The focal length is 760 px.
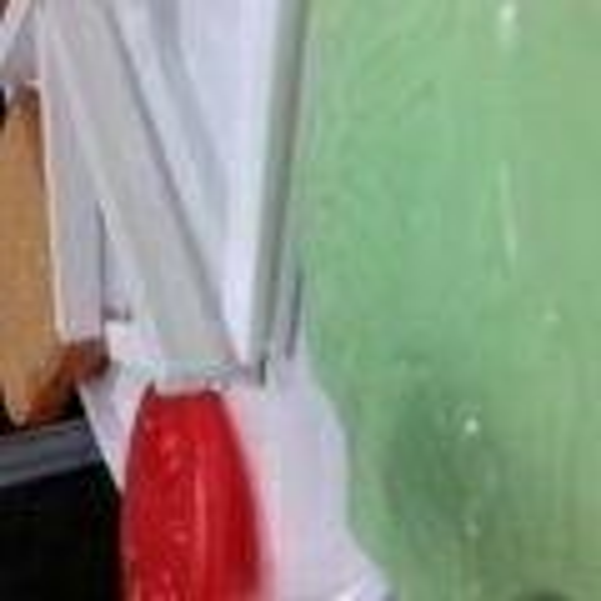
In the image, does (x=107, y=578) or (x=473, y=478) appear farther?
(x=107, y=578)

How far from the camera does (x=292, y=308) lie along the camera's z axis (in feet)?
0.379

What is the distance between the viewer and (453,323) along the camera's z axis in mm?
63

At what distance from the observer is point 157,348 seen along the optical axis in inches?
4.65

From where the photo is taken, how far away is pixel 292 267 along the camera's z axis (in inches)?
4.37

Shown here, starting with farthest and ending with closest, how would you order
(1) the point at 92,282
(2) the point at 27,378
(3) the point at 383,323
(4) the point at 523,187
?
(2) the point at 27,378 > (1) the point at 92,282 > (3) the point at 383,323 > (4) the point at 523,187

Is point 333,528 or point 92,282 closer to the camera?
point 333,528

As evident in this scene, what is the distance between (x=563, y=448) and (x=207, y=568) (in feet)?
0.343

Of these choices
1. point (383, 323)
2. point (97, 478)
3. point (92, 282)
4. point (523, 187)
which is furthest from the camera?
point (97, 478)

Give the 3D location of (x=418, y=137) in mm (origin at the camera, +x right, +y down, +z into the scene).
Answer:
(8, -16, 66)

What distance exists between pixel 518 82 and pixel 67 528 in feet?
2.504

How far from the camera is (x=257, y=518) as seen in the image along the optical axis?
0.473ft

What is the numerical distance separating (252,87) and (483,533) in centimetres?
6.3

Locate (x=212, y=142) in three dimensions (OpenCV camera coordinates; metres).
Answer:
(-0.020, -0.032, 0.132)

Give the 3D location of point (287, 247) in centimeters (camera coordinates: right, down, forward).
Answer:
(-0.5, -1.1, 10.9)

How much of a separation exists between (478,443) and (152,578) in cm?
12.4

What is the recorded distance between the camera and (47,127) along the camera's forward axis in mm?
167

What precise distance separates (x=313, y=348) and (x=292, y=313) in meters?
0.018

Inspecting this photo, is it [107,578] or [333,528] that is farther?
[107,578]

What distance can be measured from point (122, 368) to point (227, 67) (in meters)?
0.124

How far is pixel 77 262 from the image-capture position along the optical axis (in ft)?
0.607

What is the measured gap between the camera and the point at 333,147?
8.5 cm

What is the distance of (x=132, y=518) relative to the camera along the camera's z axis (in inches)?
7.12
